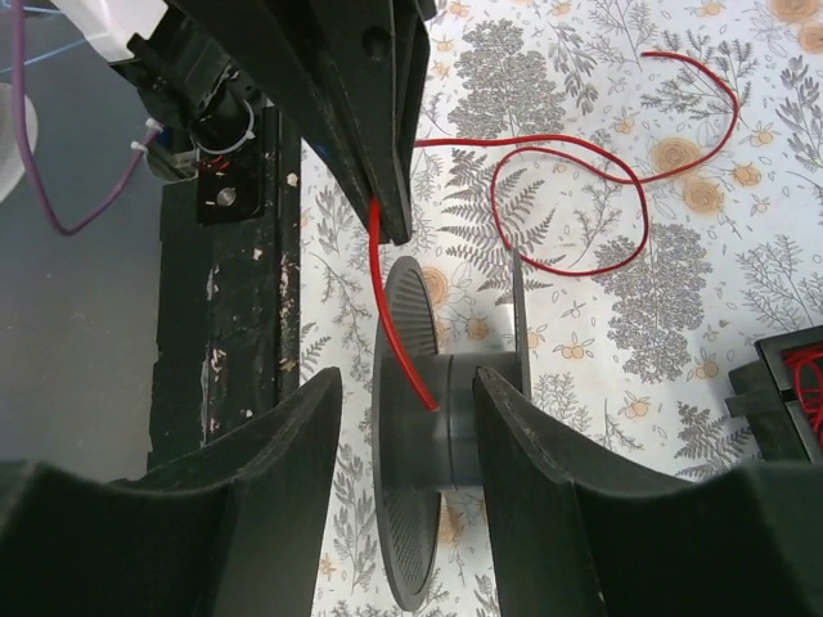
The remaining forward travel before the fingers are even with the spool at (425, 450) is 1.1 in.
The left/right gap between the gripper fingers and the spool at (425, 450) measures 0.3 in right.
